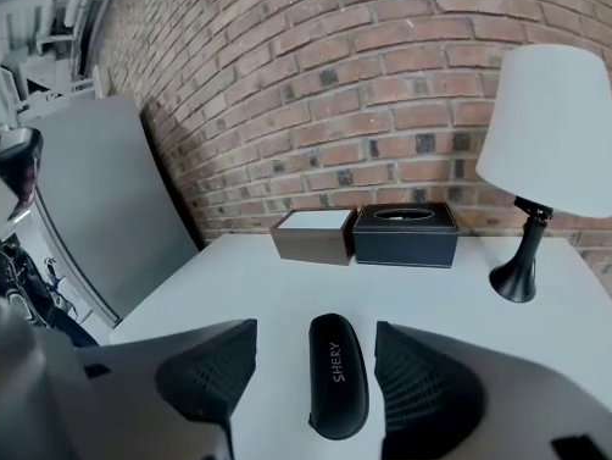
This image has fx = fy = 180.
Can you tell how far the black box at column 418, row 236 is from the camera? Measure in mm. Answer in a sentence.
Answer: The black box at column 418, row 236 appears at a camera distance of 323 millimetres.
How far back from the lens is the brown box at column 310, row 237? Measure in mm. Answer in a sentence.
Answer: From where the picture was taken, the brown box at column 310, row 237 is about 423 millimetres away.
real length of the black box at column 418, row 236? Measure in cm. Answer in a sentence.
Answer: At its longest, the black box at column 418, row 236 measures roughly 20.3 centimetres.
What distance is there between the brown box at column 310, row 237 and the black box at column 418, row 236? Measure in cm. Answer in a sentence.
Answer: Measured point to point, the brown box at column 310, row 237 and the black box at column 418, row 236 are 23.1 centimetres apart.
